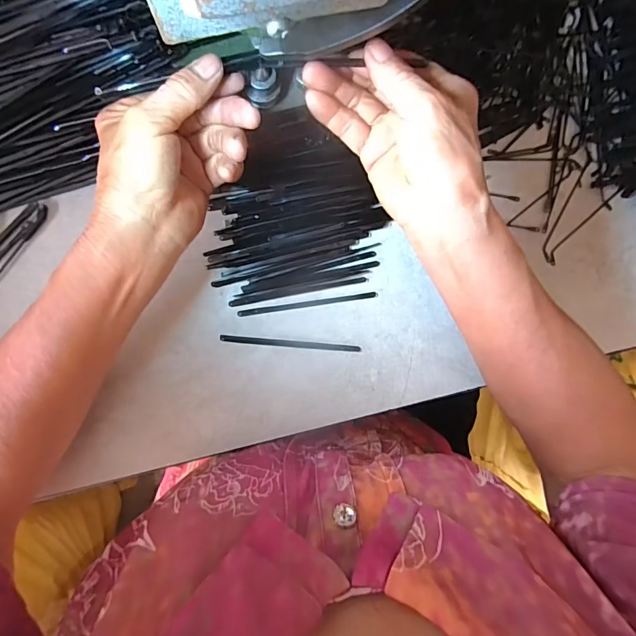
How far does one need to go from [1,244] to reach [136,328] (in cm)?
10.8

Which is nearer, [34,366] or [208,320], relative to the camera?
[34,366]

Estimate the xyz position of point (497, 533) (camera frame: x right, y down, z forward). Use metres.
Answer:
(0.088, 0.106, 0.221)

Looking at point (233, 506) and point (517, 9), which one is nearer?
point (233, 506)

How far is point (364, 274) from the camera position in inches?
12.63

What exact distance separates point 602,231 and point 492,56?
6.12 inches

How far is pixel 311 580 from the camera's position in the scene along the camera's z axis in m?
0.195

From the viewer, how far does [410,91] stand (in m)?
0.234

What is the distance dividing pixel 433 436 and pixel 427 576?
324mm

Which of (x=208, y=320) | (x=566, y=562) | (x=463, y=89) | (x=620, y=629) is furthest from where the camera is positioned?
(x=208, y=320)

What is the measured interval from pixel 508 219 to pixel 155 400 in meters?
0.295

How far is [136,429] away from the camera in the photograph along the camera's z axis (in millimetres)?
304

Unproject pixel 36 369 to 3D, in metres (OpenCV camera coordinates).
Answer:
(-0.148, 0.027, 0.223)

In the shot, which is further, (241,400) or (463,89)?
(241,400)

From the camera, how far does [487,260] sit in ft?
0.805

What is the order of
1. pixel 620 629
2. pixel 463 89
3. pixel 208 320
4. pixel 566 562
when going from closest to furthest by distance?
pixel 620 629 → pixel 566 562 → pixel 463 89 → pixel 208 320

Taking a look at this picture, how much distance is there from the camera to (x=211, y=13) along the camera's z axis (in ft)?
0.484

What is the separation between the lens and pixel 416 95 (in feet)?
0.761

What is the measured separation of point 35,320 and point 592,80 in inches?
16.34

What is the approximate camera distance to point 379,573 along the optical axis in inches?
7.87

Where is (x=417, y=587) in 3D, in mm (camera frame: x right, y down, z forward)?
(42, 115, 191)

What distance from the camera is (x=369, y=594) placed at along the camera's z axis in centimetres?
19.8

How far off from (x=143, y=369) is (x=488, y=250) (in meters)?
0.240
